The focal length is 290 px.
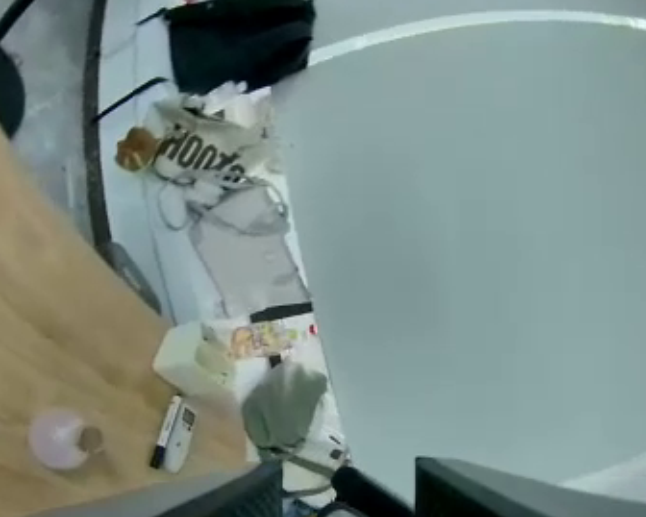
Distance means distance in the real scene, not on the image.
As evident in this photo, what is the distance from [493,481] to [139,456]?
1.781ft

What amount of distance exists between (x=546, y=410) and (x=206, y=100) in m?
1.552

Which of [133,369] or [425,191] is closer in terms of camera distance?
[133,369]

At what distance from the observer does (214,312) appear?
0.846m

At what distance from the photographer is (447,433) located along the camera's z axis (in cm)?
81.0

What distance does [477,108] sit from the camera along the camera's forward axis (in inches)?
33.68

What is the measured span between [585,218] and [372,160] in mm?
731

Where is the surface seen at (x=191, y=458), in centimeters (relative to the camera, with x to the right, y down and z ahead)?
(-27.9, 38.6, 47.5)

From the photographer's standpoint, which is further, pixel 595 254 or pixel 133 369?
pixel 595 254

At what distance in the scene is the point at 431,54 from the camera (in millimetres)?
908

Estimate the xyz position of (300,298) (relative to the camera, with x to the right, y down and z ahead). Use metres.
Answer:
(-0.073, 0.129, 0.932)

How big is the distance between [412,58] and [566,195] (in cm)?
69.7

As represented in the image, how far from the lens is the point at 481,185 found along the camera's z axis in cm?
83.7

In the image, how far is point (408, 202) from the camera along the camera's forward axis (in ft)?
2.939

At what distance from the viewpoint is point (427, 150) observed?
2.925 ft

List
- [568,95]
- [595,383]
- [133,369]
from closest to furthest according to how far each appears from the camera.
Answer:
[133,369], [595,383], [568,95]

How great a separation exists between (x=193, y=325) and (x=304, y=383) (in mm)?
470

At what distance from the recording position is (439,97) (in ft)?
2.930

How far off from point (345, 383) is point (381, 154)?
771mm

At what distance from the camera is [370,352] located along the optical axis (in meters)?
0.896

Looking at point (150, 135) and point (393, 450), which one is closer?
point (150, 135)

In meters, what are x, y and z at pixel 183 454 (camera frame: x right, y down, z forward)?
(-0.277, 0.356, 0.448)

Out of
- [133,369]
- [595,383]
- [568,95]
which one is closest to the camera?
[133,369]
